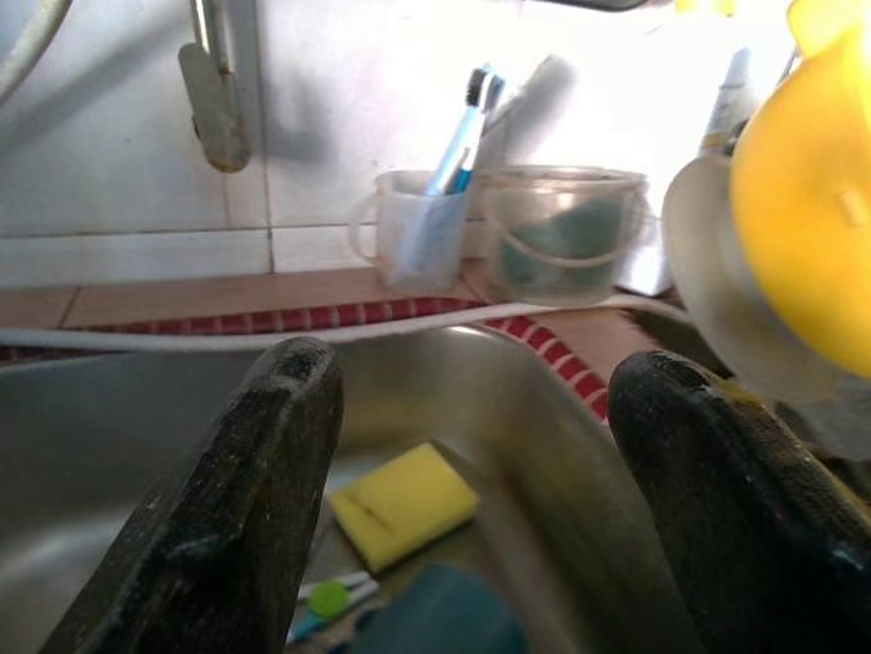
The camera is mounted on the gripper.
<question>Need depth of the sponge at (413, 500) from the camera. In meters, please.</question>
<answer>approx. 0.398 meters</answer>
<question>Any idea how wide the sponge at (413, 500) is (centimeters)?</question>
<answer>approx. 9.1 centimeters</answer>
